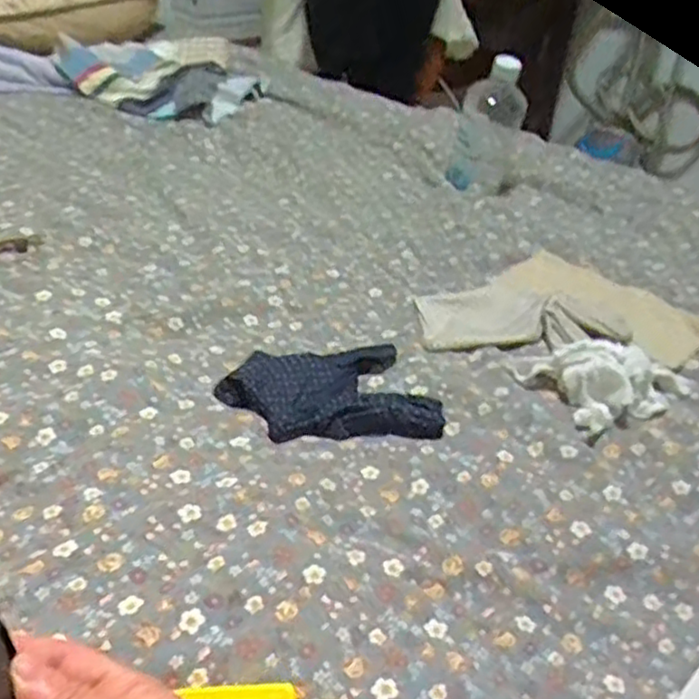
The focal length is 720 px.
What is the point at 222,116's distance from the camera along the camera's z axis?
1.09m

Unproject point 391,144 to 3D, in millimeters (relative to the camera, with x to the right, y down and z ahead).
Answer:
(59, -287, 1005)

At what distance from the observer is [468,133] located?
2.932 ft

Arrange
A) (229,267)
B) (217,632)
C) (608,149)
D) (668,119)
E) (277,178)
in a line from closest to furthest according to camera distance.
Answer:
1. (217,632)
2. (229,267)
3. (277,178)
4. (668,119)
5. (608,149)

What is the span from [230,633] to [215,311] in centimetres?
33.1

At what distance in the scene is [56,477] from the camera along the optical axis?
1.510 feet

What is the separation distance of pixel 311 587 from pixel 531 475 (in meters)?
0.18

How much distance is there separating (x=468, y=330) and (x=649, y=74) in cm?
150.7

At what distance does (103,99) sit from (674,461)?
979mm

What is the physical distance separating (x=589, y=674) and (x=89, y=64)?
116.0 cm

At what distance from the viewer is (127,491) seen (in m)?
0.46

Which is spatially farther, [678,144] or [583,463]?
[678,144]

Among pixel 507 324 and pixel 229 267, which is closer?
pixel 507 324

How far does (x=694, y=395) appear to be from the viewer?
22.18 inches

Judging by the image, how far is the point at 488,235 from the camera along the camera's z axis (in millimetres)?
778

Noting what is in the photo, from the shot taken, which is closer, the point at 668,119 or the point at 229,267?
the point at 229,267

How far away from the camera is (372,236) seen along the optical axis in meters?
0.80

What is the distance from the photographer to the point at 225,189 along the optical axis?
878mm

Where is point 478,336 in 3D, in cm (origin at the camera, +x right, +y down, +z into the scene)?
(11.2, -1.1, 62.4)

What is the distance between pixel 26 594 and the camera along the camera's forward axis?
0.39m

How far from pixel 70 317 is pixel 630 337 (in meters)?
0.48

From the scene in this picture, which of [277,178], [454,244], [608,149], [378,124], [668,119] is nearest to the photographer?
[454,244]

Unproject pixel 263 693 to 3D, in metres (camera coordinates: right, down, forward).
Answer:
(-0.042, 0.167, 0.350)
